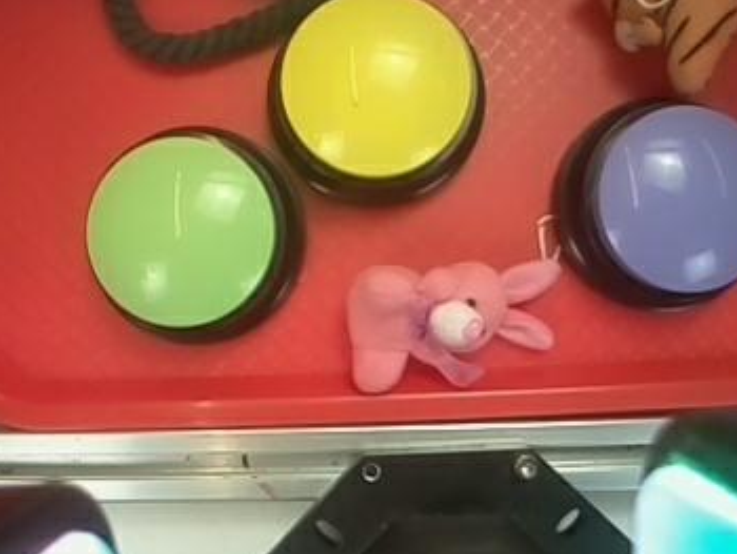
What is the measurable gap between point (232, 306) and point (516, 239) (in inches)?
4.64

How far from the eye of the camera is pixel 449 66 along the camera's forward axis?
25.4 centimetres

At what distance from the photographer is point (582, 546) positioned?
0.881 feet

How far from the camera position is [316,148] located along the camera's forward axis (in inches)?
10.01

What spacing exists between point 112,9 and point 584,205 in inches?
8.13

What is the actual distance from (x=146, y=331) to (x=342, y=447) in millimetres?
91

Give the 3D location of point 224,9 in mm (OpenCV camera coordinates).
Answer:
(-60, -112, 289)

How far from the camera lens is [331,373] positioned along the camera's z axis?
0.942ft

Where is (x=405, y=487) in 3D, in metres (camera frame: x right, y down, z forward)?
(0.014, 0.083, 0.274)

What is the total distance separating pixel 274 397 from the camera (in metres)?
0.28

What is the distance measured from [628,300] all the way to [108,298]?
8.24 inches

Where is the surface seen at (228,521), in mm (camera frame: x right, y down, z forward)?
(-57, 99, 283)

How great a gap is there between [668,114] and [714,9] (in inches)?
1.62

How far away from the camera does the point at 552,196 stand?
286 millimetres

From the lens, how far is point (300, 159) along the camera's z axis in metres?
0.27

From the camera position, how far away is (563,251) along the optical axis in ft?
0.92

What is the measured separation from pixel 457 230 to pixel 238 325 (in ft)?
0.32

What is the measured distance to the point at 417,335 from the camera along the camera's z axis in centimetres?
26.7
